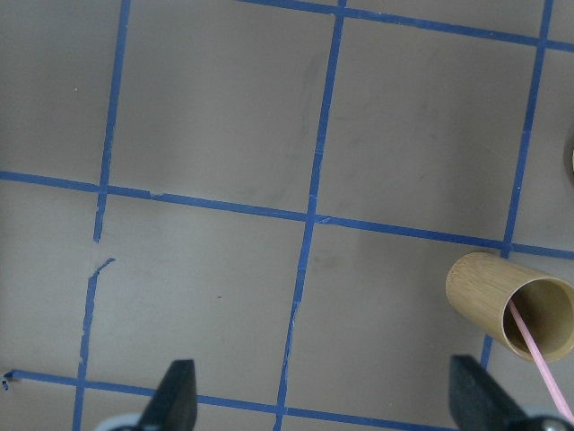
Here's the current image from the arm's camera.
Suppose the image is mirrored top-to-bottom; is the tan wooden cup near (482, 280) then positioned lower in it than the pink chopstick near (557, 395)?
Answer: Yes
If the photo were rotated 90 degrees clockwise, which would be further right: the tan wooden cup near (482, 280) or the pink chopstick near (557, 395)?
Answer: The tan wooden cup
